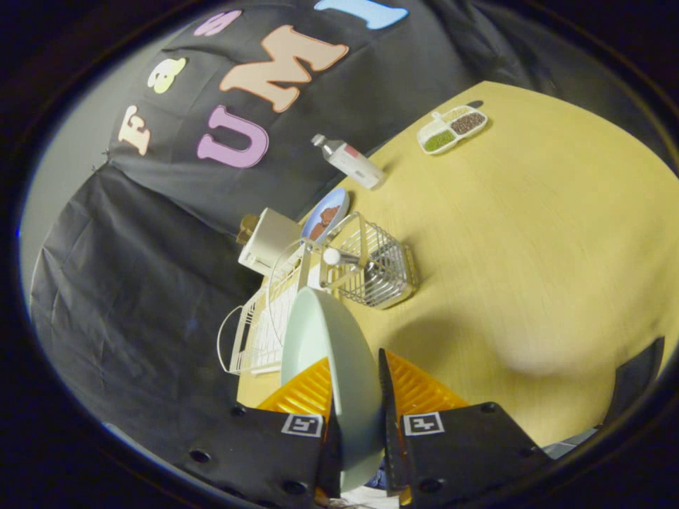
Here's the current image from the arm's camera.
Q1. depth from camera for the spot at pixel 231,254
A1. 105.7 cm

Q2. depth from camera for the spot at pixel 469,306
A2. 20.2 cm

Q3. depth from camera for the spot at pixel 496,358
A3. 14.9 cm

